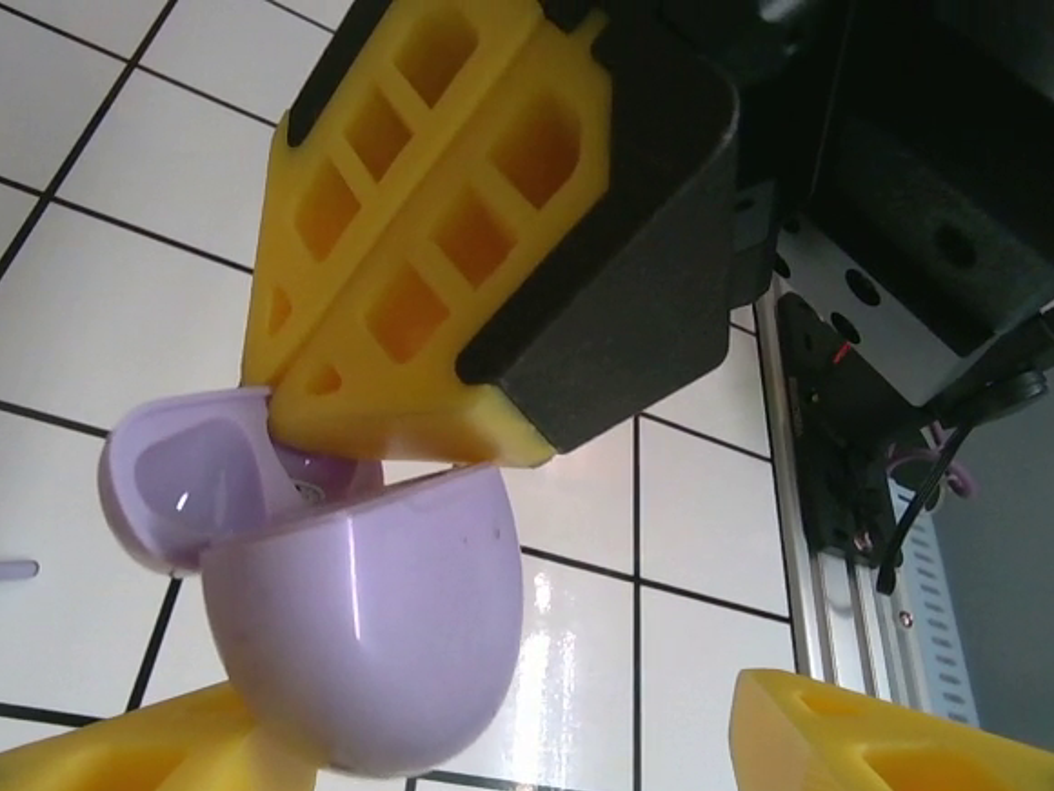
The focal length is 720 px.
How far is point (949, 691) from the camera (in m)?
0.417
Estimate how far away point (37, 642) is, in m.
0.234
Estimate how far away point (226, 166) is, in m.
0.354
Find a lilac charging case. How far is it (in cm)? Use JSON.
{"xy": [364, 600], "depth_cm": 6.6}
